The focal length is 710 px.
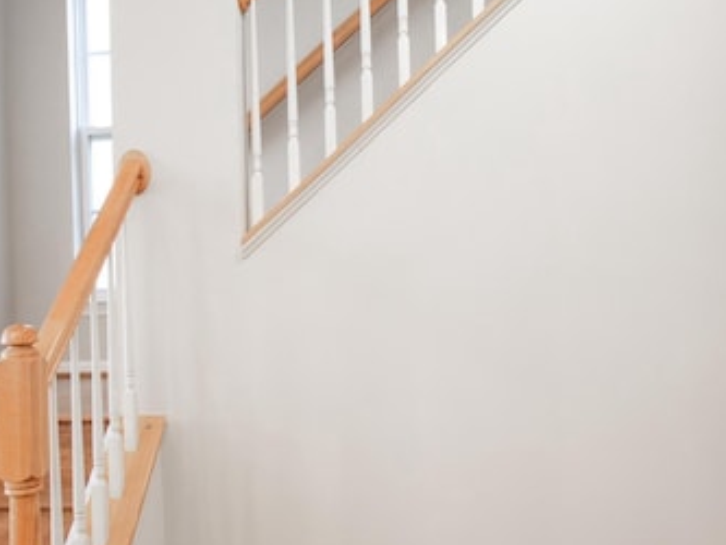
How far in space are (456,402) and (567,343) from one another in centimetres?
39

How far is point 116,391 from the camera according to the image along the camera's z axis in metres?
2.07

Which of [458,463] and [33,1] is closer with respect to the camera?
[458,463]

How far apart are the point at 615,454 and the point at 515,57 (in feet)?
4.15

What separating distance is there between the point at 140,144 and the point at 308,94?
87 centimetres

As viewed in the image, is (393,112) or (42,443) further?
(393,112)

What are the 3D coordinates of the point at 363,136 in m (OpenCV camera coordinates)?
(0.00, -0.41, 2.21)

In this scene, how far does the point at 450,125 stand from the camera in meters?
2.22

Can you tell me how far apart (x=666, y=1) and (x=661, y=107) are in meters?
0.33

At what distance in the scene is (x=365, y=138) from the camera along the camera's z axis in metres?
2.21

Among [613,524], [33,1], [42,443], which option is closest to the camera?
[42,443]

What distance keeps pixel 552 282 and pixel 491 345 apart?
0.89 ft

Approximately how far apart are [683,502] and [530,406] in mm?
561

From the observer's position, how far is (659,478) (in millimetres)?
2164

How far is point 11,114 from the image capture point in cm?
359

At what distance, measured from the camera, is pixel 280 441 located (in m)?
2.18

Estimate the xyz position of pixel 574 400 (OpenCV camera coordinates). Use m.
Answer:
(0.66, 0.40, 2.18)

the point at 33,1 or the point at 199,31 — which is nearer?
the point at 199,31

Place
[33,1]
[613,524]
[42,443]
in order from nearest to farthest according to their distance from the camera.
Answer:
[42,443] < [613,524] < [33,1]

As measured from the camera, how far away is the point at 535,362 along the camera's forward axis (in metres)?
2.18

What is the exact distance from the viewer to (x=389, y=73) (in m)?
2.93

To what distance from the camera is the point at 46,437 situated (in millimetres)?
1529

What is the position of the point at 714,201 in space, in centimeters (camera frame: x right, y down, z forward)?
(109, -22, 220)
